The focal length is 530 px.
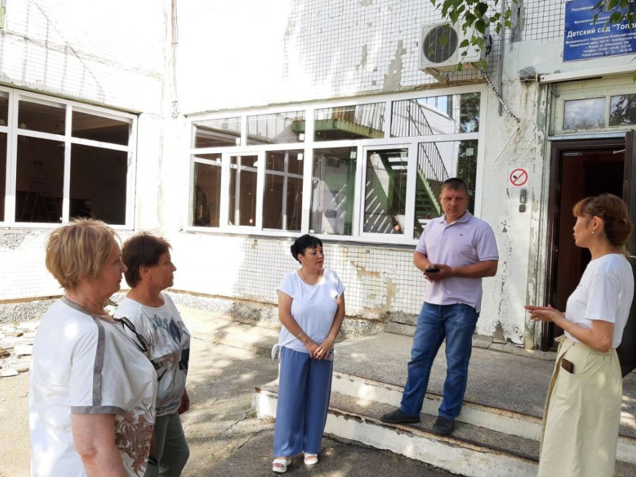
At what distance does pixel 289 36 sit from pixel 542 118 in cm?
370

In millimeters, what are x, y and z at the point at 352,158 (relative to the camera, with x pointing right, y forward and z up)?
(456, 7026, 1051)

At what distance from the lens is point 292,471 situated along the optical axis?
3.46 m

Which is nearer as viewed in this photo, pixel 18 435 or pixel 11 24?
pixel 18 435

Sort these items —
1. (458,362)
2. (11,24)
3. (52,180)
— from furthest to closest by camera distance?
(52,180)
(11,24)
(458,362)

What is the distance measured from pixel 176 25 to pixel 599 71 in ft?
21.3

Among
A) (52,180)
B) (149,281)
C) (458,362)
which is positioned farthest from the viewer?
(52,180)

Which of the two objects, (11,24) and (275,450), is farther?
(11,24)

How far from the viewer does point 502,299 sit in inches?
227

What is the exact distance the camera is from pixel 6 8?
6.86 meters

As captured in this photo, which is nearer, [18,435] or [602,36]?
[18,435]

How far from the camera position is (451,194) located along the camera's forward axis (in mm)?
3590

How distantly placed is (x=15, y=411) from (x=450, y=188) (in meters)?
4.02

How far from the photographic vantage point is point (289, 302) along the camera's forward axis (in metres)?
3.43

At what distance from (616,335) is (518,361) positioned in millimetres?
2981

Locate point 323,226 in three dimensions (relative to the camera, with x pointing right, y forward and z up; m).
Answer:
(0.07, 7.34, 0.16)

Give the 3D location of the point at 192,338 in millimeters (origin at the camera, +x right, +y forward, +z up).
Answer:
(-1701, 7237, -1365)

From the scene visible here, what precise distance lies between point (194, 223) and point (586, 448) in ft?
23.8

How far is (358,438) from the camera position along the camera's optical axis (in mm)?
3899

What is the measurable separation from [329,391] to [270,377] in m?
2.25

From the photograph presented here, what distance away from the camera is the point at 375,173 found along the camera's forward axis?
22.5 ft

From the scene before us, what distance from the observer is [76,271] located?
161cm

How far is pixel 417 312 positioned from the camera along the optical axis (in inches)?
249
